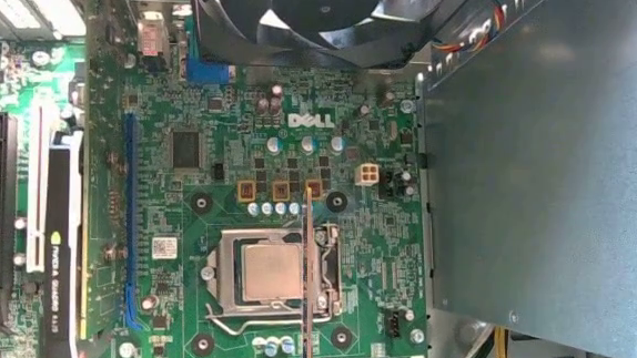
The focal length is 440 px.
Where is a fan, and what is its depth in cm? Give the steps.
Position in the image: (362, 6)
Opposite edges: (194, 6), (458, 6)
Span in pixels = 458 - 194 = 264 px
Real span ≈ 9.4 cm
Depth = focal length * real span / span in pixels = 440 * 9.4 / 264 = 15.7 cm
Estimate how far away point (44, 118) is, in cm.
22.0
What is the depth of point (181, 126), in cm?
24.0
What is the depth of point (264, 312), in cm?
23.3
